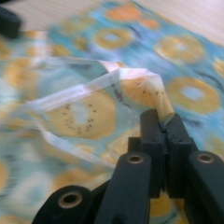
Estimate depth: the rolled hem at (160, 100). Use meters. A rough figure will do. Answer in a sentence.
The distance from the camera to the rolled hem at (160, 100) is 0.11m.
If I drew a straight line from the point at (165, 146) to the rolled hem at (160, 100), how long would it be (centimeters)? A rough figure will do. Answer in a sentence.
The 3D distance between the point at (165, 146) and the rolled hem at (160, 100) comes to 4cm.
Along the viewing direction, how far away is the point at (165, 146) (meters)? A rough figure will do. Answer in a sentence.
The range from the camera to the point at (165, 146) is 0.08m.
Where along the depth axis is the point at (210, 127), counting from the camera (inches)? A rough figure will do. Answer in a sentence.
In camera coordinates, the point at (210, 127) has a depth of 6in.
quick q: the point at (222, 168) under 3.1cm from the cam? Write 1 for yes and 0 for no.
0
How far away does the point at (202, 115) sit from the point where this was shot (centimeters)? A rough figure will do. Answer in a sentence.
Relative to the camera, the point at (202, 115) sits at a depth of 15cm.
